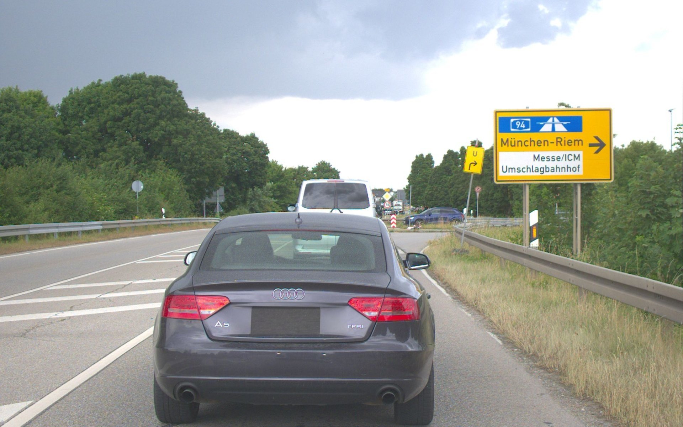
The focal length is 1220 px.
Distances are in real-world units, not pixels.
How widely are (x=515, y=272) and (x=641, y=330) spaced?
9407mm

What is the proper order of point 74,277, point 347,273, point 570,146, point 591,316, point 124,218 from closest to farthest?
point 347,273, point 591,316, point 74,277, point 570,146, point 124,218

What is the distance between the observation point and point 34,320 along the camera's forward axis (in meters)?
14.9

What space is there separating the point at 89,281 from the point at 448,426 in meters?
14.7

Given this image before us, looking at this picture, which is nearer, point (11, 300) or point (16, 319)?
point (16, 319)

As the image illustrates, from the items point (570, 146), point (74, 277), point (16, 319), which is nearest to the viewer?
point (16, 319)

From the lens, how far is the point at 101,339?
1295 centimetres

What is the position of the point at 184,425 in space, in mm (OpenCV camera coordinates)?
(-960, 1326, 7548)

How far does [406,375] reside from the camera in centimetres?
707

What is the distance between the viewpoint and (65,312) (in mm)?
15931

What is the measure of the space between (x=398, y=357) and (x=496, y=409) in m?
1.99

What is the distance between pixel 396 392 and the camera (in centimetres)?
697

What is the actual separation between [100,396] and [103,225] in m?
39.3

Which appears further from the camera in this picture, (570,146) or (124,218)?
(124,218)

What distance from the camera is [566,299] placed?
15.2 metres

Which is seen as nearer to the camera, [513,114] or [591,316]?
[591,316]

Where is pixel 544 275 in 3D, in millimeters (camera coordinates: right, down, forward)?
(3085, 997, 18331)

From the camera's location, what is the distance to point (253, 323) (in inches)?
277

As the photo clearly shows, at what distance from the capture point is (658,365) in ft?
30.3

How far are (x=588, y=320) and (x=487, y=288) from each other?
6058mm

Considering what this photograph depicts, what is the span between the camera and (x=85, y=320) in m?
15.0

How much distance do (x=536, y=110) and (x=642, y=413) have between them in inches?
678

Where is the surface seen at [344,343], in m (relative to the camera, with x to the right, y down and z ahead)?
(0.03, 0.77, 7.00)
